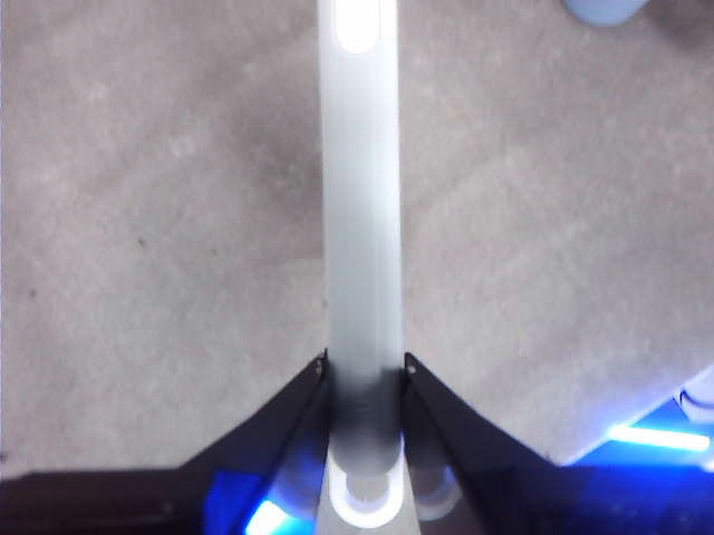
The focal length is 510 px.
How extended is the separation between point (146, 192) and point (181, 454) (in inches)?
6.43

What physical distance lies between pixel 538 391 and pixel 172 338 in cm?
22.2

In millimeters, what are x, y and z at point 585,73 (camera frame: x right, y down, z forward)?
(144, -129, 335)

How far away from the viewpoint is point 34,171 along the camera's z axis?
0.329 meters

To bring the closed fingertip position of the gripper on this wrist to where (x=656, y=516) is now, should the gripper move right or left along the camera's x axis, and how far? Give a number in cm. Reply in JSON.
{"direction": "right", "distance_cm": 3.0}

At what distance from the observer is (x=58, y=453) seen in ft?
0.979

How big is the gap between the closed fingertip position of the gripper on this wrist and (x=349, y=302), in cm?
2.8

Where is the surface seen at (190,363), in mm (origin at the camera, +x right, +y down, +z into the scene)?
(-106, 58, 307)

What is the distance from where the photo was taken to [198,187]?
32.5 centimetres

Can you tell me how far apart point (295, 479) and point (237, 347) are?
22.5cm

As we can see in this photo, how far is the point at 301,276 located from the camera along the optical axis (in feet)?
1.033

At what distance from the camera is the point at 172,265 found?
317 millimetres

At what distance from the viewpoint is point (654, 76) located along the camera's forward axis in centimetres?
33.4

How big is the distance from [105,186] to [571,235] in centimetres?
29.7

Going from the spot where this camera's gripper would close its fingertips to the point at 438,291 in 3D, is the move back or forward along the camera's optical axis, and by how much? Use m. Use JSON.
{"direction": "forward", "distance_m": 0.180}

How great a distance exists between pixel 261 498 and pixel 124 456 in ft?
0.880

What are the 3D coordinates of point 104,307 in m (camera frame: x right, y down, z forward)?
(-0.160, 0.024, 0.313)

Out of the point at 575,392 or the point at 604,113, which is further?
the point at 604,113

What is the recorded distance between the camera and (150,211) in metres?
0.323

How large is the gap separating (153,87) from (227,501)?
338 mm

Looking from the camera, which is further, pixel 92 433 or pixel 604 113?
pixel 604 113

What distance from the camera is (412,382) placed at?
111 mm

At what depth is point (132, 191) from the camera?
326 mm

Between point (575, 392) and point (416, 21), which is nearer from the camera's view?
point (575, 392)

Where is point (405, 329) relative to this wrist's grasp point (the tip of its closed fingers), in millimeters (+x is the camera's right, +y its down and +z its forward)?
(25, 11, 184)
